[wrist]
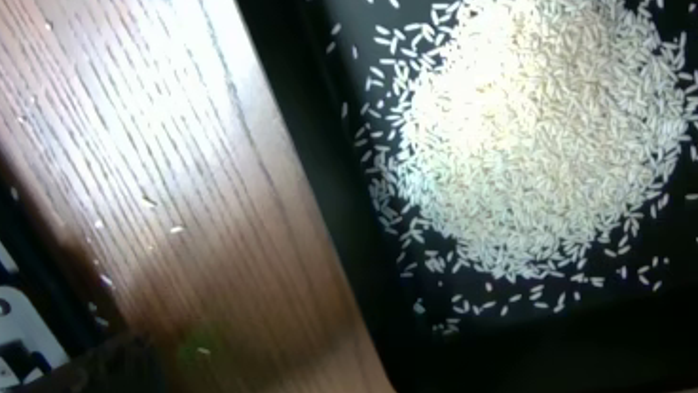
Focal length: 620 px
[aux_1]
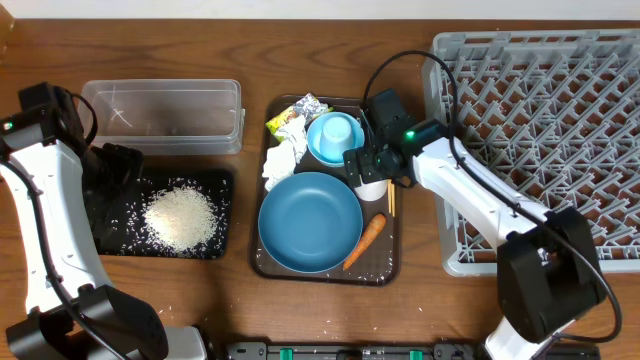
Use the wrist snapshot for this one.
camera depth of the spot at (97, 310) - 14 inches
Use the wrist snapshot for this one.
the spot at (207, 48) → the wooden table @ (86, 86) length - 2 inches
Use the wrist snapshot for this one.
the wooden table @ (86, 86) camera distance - 11 inches
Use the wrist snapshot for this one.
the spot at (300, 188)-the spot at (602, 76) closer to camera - the spot at (602, 76)
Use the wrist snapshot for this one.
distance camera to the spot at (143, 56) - 11 inches
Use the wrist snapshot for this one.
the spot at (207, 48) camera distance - 11 inches
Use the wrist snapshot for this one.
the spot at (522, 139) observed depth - 10 inches
